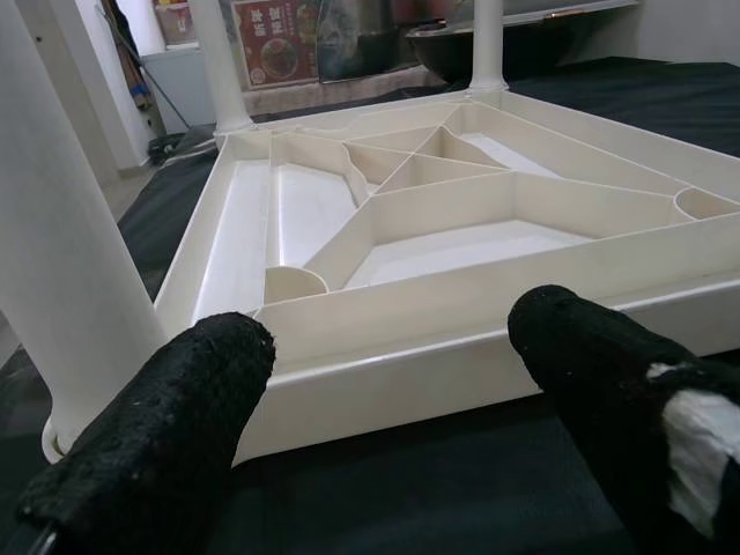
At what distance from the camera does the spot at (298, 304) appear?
0.146 meters
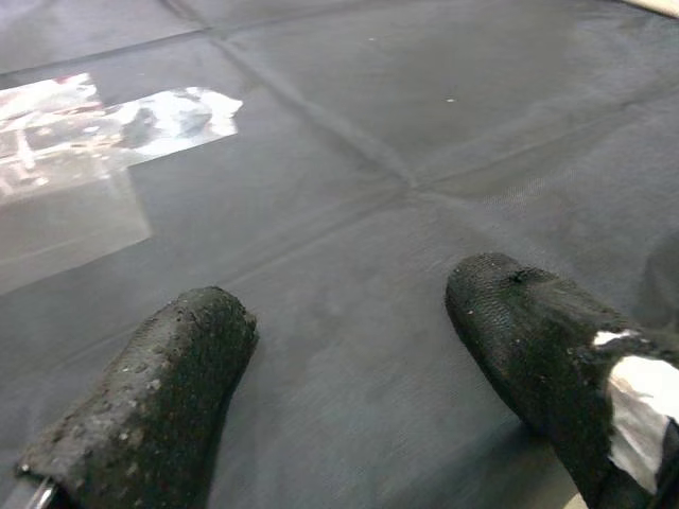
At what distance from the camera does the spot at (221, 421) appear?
0.088 meters
